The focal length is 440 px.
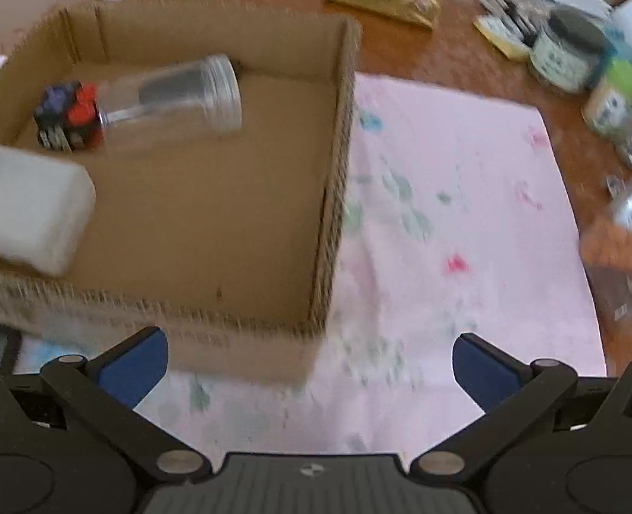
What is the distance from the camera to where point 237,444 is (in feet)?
0.691

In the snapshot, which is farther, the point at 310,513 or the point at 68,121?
the point at 68,121

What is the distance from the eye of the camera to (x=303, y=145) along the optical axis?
0.991 ft

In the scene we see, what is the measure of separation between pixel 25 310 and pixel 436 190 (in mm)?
272

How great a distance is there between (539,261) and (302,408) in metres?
0.195

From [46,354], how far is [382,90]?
32.6cm

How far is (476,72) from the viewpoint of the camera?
403 mm

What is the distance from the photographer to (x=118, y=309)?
6.18 inches

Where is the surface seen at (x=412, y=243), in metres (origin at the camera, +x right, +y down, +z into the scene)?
(0.063, -0.009, 0.285)

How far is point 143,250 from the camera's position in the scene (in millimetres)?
246

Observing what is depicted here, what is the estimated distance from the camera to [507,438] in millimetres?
63

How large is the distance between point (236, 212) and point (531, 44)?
1.352 feet

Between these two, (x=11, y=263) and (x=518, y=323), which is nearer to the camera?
(x=11, y=263)

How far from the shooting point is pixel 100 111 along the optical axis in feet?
0.781

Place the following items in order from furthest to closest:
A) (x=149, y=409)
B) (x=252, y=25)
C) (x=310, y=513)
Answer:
1. (x=252, y=25)
2. (x=149, y=409)
3. (x=310, y=513)

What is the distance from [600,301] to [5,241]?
1.259 ft

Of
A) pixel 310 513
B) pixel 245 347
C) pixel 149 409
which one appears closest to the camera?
pixel 310 513

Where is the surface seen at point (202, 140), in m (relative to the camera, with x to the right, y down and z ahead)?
(-0.080, -0.081, 0.296)

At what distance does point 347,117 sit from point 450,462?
20.0 centimetres

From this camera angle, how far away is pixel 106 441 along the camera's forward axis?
62 millimetres

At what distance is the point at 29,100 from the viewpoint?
0.279 metres

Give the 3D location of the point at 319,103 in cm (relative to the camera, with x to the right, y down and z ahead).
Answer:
(0.3, -11.8, 32.8)
